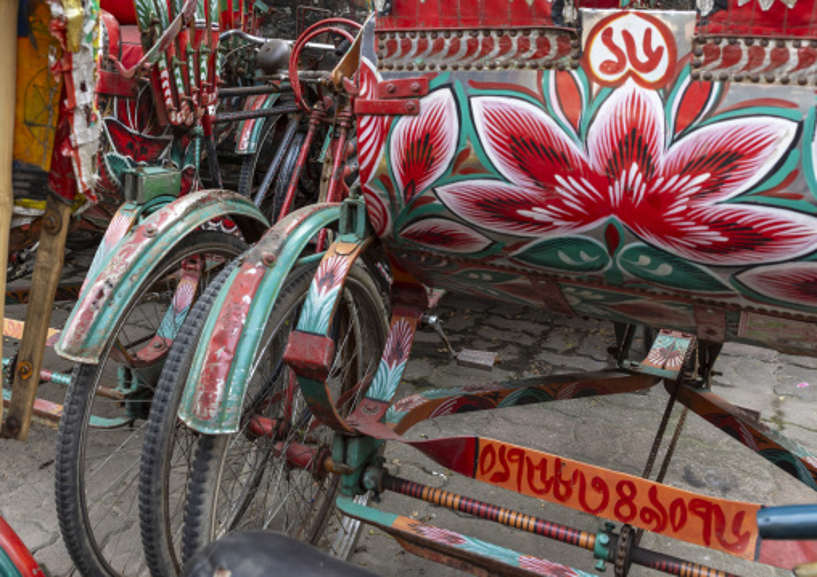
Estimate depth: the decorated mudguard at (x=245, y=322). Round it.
approximately 2.0 m
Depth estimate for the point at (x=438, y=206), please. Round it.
approximately 2.0 m
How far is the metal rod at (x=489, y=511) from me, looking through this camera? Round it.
approximately 2.0 m
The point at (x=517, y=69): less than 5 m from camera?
yes
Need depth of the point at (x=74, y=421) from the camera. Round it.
approximately 2.2 m
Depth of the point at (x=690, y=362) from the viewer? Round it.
approximately 2.7 m
